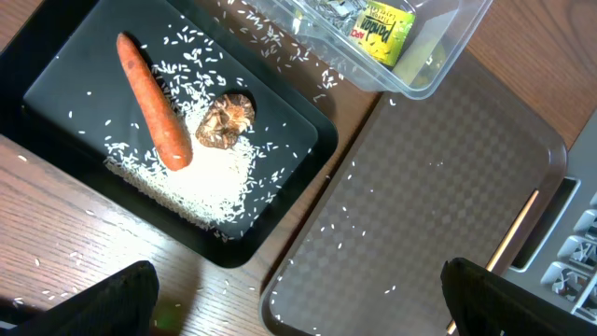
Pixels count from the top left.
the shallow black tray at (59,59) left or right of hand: Left
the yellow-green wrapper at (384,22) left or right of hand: Right
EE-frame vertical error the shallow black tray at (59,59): Up: 4 cm
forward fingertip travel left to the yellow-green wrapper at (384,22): 29 cm
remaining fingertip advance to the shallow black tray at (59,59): 22 cm
